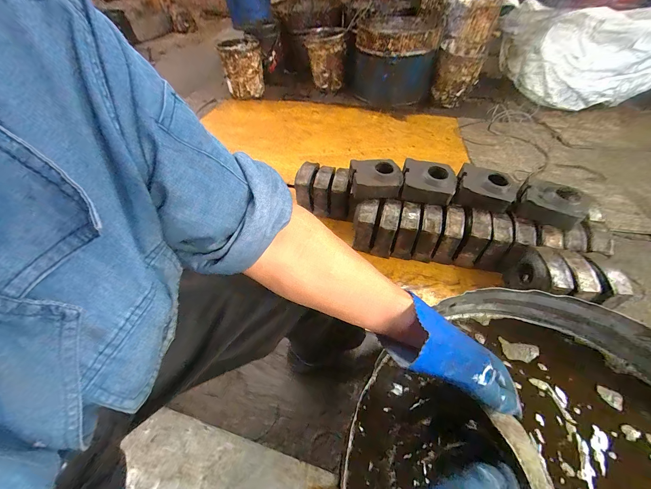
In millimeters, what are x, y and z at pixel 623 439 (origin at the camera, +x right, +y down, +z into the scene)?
(449, 293, 416)

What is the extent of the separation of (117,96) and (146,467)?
2.608 feet

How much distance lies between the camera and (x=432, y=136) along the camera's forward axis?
5.752 ft

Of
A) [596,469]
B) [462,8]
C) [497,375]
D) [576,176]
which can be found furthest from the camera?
[462,8]

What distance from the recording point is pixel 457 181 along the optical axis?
100.1 cm

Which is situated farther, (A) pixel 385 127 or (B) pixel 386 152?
(A) pixel 385 127

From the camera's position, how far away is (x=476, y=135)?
1770mm

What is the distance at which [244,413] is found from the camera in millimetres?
706

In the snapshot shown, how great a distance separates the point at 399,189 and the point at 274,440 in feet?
2.786

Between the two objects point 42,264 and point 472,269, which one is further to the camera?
point 472,269

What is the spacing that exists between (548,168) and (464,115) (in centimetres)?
66.2

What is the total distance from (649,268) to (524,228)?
0.593 meters

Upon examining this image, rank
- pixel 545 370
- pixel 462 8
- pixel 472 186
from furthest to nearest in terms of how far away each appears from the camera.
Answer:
pixel 462 8 → pixel 472 186 → pixel 545 370

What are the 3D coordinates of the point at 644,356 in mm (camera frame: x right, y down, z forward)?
(525, 184, 455)

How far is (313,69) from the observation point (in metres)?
2.179

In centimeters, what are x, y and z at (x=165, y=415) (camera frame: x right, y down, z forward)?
(-39.8, 42.6, 69.1)

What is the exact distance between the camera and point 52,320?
0.167 meters

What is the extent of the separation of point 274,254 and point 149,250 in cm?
11.1

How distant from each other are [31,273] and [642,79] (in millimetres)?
2863

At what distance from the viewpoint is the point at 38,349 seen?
16.7 cm

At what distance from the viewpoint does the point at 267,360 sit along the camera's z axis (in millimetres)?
795

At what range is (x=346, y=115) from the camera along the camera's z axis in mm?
1908

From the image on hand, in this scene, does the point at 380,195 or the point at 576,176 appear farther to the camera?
the point at 576,176
